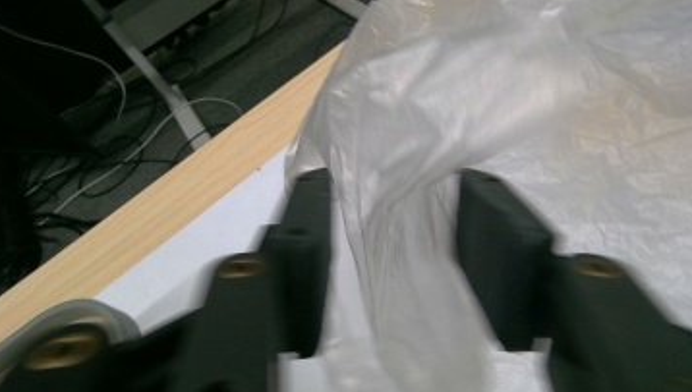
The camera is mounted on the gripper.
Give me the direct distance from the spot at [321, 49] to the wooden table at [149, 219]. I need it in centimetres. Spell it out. One hundred thirty-two centimetres
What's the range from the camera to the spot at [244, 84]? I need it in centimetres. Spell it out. One hundred fifty-nine centimetres
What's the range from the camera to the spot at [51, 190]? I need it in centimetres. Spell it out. One hundred sixty centimetres
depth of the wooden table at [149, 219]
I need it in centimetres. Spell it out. Thirty-eight centimetres
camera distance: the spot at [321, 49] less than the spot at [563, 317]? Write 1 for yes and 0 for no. 0
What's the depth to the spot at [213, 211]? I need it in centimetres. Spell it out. Thirty-four centimetres
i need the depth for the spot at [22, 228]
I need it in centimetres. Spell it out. One hundred forty-two centimetres
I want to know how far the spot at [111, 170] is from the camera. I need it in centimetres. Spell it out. One hundred fifty-five centimetres
